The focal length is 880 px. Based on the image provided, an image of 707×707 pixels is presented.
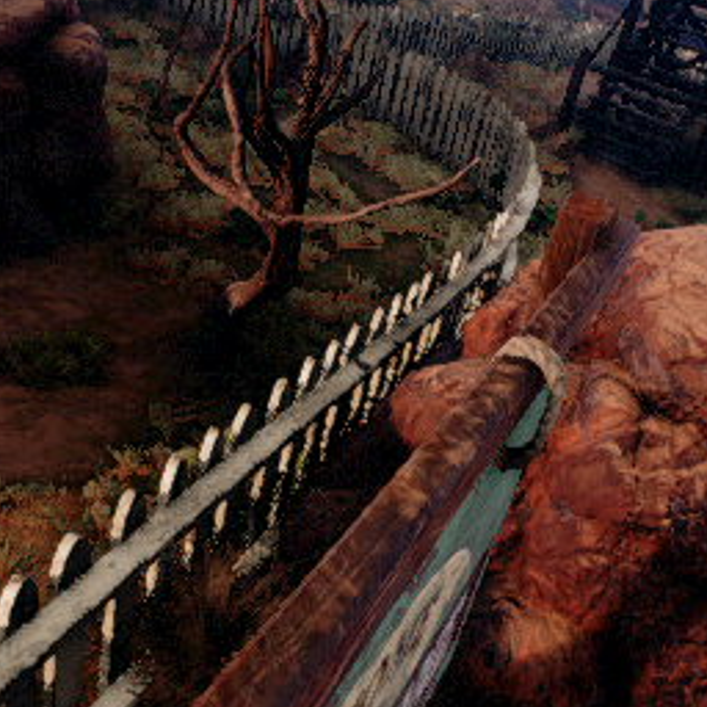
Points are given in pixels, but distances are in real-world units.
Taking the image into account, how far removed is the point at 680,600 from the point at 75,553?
8.04 feet

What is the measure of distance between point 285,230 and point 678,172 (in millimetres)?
10779

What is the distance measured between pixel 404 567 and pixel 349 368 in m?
3.27

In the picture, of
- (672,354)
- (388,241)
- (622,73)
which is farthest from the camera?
(622,73)

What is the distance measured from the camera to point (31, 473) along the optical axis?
4.58 meters

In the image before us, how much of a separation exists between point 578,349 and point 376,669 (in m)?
3.29

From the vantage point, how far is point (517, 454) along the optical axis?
1.65m

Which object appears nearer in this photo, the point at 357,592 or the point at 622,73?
the point at 357,592

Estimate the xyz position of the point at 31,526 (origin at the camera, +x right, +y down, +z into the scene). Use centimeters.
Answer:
(-146, 82, 421)

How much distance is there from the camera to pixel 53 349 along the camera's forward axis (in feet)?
18.1

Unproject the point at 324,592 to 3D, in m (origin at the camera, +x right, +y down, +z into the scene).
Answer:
(-0.03, 0.27, 0.96)

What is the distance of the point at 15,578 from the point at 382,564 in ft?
6.10

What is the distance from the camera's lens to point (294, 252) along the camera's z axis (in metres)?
5.39

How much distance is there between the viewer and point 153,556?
3020 mm

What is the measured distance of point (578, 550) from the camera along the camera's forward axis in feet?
11.8

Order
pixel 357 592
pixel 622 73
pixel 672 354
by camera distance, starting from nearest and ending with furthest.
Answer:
pixel 357 592 → pixel 672 354 → pixel 622 73

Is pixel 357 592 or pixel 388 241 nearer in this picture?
pixel 357 592

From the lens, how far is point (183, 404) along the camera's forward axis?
5400mm

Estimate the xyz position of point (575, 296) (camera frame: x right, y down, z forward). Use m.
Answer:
(0.50, -0.12, 1.92)

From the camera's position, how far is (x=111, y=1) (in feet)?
51.0

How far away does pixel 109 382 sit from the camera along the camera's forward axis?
5445mm

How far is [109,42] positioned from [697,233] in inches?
412
